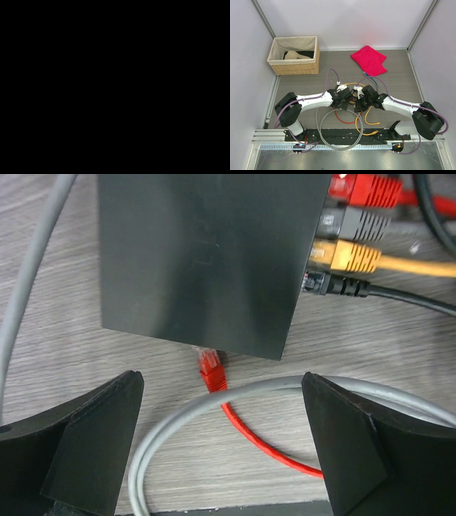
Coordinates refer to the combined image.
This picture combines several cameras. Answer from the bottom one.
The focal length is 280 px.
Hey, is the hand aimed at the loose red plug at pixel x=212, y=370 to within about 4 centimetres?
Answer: yes
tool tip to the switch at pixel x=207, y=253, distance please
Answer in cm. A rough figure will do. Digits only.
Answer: 6
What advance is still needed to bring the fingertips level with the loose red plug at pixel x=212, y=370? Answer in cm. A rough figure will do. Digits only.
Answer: 2
